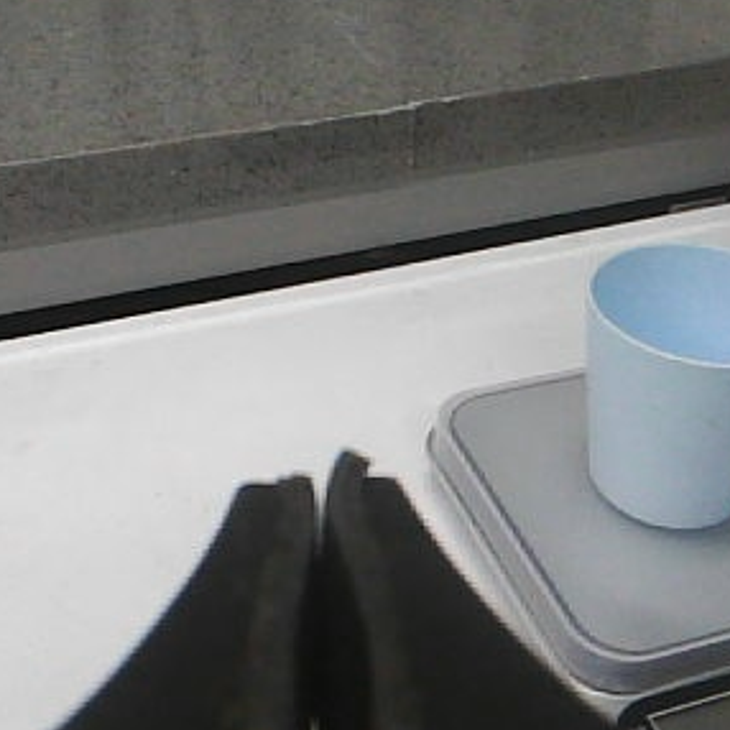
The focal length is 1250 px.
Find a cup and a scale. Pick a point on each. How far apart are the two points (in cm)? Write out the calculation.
Cup: pixel (690, 379), depth ≈ 41.2 cm
Scale: pixel (726, 570), depth ≈ 43.7 cm
Offset in the image plane ≈ 7.1 cm
Depth offset = 43.7 − 41.2 = 2.5 cm
Total distance = √(offset in the image plane² + depth offset²) = √(7.1² + 2.5²) = 7.5 cm
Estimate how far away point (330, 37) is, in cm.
69.8
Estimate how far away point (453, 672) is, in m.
0.08
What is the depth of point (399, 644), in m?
0.09
